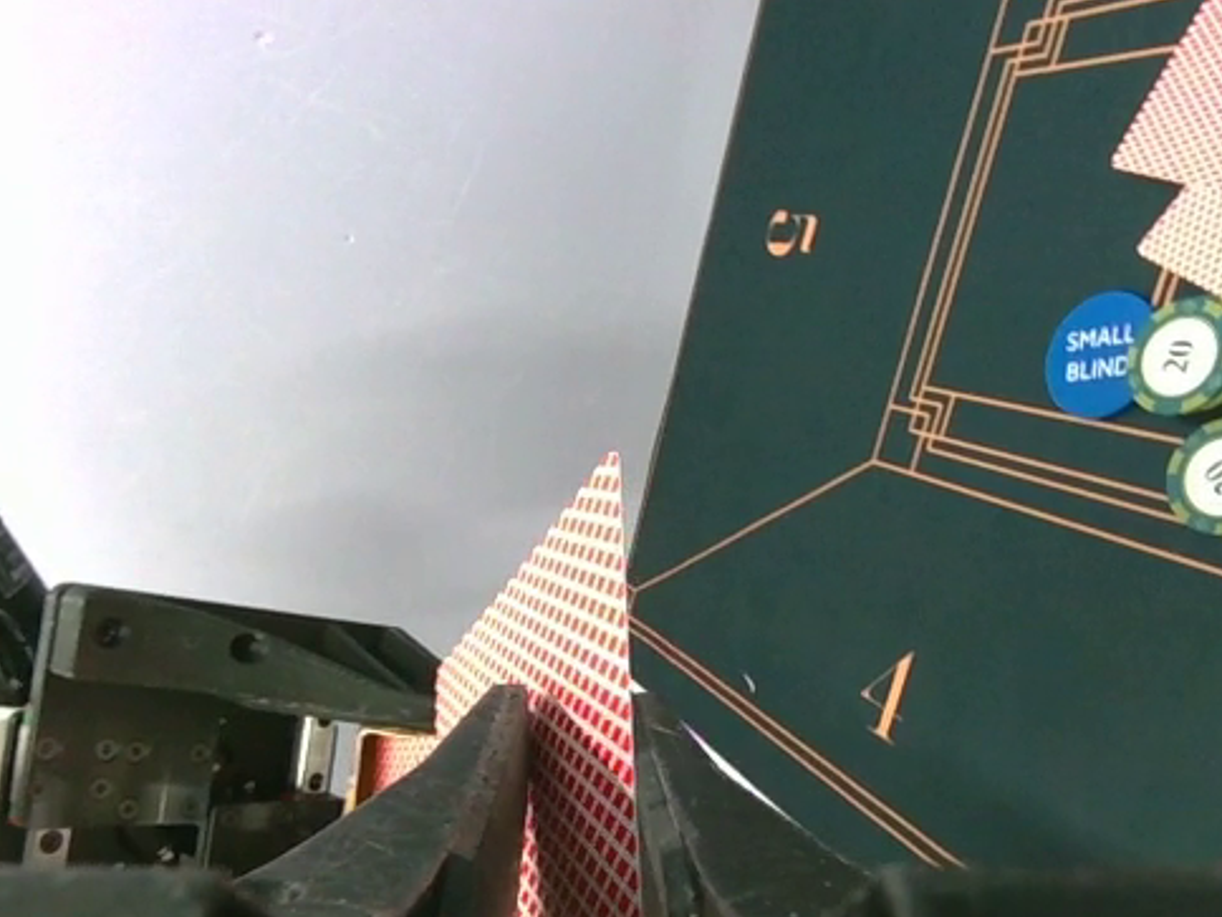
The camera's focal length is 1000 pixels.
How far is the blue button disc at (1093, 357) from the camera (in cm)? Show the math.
Real size ≈ 4.7 cm
Edge pixels: (1082, 414), (1106, 293)
Apparent size = √((1106 − 1082)² + (414 − 293)²) = 123 px
Depth = focal length × real size ÷ apparent size = 1000 × 4.7 ÷ 123 = 38.2 cm
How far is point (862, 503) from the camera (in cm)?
49.8
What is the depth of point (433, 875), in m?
0.078
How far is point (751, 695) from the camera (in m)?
0.567
